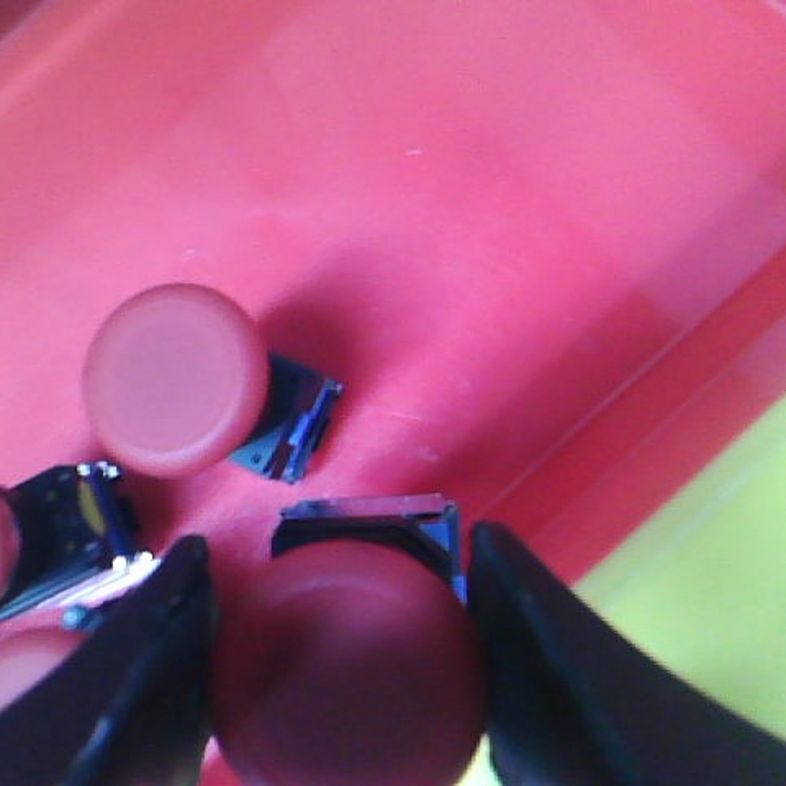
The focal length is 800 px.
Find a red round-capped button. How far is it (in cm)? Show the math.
Pixel: (177, 382)
Edges: (91, 423), (257, 336)
Span in the image = √((257 − 91)² + (423 − 336)²) = 187 px
True span ≈ 3.7 cm
Depth = focal length × true span / span in the image = 800 × 3.7 / 187 = 15.8 cm
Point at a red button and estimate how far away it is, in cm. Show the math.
Pixel: (343, 678)
Edges: (215, 664), (480, 664)
Span in the image = 480 − 215 = 265 px
True span ≈ 3.3 cm
Depth = focal length × true span / span in the image = 800 × 3.3 / 265 = 10.0 cm
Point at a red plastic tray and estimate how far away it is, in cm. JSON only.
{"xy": [503, 197], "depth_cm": 22.6}
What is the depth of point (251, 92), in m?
0.244
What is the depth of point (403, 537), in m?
0.117
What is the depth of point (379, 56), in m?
0.240
